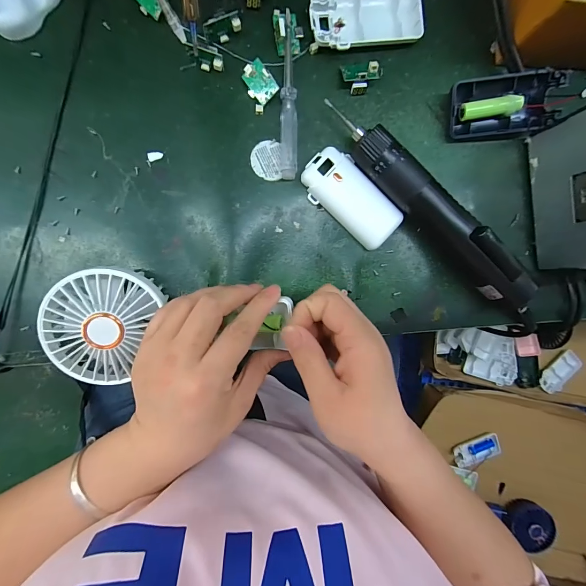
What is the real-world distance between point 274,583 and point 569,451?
2.771ft

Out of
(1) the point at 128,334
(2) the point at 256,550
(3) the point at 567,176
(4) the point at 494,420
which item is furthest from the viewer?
(4) the point at 494,420

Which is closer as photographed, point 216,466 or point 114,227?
point 216,466

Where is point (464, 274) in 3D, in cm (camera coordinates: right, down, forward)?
(15.5, -1.7, 29.1)

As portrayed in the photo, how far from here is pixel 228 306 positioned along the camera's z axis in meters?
0.214

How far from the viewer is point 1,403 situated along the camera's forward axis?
0.956m

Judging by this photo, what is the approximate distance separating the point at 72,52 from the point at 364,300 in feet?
1.061

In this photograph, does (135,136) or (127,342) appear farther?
(135,136)

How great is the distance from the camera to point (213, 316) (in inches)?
8.09

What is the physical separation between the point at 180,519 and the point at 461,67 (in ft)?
1.374

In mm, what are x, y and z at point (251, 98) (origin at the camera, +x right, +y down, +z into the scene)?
(-36, -167, 271)

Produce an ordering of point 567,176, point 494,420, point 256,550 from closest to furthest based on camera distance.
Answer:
1. point 256,550
2. point 567,176
3. point 494,420

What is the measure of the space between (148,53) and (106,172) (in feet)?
0.346

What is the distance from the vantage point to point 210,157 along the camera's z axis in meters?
0.270

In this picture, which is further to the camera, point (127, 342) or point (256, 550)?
point (127, 342)

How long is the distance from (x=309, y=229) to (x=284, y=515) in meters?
0.216

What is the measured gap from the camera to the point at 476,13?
29.1 cm

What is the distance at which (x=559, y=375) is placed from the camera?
2.168 feet

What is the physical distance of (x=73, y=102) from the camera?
0.260 m

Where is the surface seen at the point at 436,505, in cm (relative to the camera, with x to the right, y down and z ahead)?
(10.3, 15.3, 23.4)

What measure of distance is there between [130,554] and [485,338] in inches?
24.25

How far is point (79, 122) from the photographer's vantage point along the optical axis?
26.1 cm

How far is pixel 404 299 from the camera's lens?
29.8 cm
